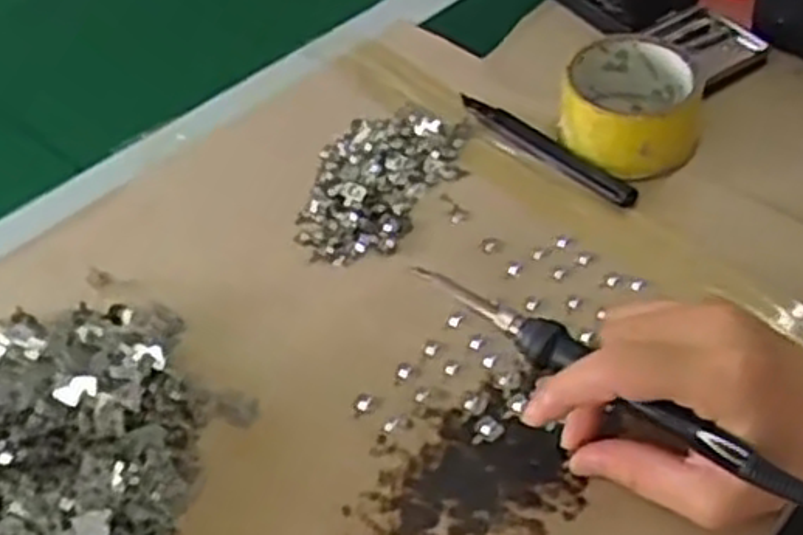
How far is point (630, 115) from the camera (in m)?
0.595
